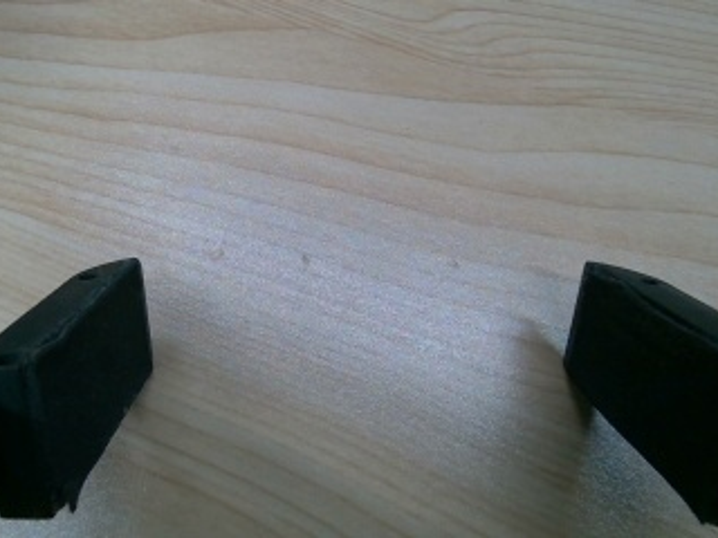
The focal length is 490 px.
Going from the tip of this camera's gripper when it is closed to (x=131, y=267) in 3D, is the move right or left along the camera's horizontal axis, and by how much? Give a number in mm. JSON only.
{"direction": "left", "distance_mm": 38}

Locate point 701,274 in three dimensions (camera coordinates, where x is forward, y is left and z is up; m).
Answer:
(0.118, -0.078, -0.001)

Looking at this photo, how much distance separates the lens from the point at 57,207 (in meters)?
0.111

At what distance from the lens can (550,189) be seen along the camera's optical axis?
125 millimetres

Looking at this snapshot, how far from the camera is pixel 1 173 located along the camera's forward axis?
4.50 inches

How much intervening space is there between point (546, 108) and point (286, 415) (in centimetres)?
10.6

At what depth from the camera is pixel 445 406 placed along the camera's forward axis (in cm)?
10.0

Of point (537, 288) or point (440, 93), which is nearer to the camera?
point (537, 288)

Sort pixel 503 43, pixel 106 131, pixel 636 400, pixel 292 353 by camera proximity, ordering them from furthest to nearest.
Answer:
pixel 503 43 → pixel 106 131 → pixel 292 353 → pixel 636 400

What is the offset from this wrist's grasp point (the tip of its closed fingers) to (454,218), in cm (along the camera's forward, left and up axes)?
(0.6, -2.4, 1.9)

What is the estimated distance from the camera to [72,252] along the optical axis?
0.107 metres

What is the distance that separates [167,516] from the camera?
0.282 feet

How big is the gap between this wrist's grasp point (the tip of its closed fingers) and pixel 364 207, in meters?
0.022

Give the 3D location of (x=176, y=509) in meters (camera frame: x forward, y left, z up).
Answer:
(0.087, 0.034, -0.044)

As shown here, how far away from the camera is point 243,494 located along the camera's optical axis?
0.292 feet

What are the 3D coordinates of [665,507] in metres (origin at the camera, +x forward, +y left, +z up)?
(0.095, -0.057, -0.044)

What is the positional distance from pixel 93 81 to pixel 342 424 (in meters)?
0.114

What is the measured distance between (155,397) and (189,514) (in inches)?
0.90

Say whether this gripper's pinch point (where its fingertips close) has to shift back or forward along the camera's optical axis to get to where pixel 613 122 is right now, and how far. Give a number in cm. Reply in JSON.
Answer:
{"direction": "forward", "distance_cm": 2.4}

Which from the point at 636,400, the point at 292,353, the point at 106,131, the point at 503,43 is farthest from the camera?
the point at 503,43

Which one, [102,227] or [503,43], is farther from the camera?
[503,43]

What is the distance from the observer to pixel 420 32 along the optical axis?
0.147 m

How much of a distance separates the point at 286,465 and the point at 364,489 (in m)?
0.015

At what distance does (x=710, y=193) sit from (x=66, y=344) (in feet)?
0.476

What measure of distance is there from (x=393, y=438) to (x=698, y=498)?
4.7 centimetres

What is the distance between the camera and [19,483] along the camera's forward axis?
57 mm

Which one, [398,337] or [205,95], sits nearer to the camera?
[398,337]
